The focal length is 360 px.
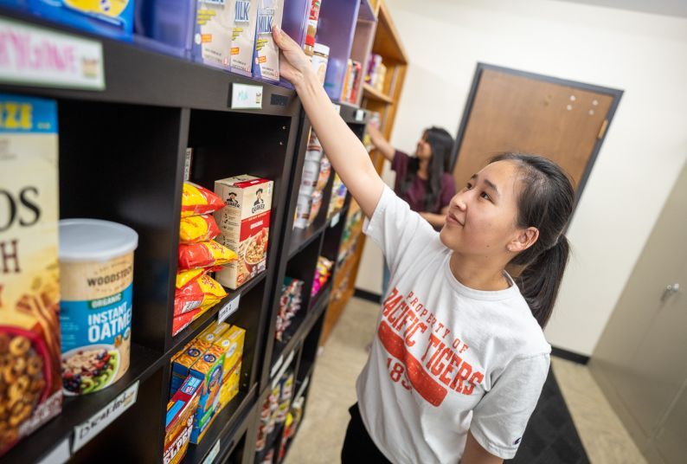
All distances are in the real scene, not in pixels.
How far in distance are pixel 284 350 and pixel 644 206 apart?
11.5 feet

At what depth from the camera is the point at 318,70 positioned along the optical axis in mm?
1084

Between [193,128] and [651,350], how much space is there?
3.65 metres

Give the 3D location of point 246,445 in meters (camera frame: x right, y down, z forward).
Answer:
(-0.36, 0.78, 1.32)

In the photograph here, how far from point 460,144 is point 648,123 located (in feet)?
5.00

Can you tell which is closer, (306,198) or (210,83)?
(210,83)

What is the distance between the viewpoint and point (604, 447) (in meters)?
2.66

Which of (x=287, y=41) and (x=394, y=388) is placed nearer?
(x=287, y=41)

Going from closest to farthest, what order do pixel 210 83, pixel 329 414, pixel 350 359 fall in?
pixel 210 83 < pixel 329 414 < pixel 350 359

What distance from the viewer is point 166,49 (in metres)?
0.54

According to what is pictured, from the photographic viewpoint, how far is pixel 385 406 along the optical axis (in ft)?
3.82

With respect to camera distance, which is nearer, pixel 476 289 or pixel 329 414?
pixel 476 289

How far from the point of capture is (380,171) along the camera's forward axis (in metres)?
3.53

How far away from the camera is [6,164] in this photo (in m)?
0.38

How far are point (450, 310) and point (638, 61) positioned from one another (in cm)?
331

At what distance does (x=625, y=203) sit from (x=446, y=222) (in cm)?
313

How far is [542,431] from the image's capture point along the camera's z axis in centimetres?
266

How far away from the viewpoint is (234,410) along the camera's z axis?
44.8 inches

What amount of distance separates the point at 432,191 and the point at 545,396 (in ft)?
6.65

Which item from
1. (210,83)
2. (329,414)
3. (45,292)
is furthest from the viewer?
(329,414)

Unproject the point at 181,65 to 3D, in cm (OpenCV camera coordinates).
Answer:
(-23, -24, 52)

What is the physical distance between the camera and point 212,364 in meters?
0.96

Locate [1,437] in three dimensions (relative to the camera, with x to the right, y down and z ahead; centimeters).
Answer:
(-42, 25, 44)
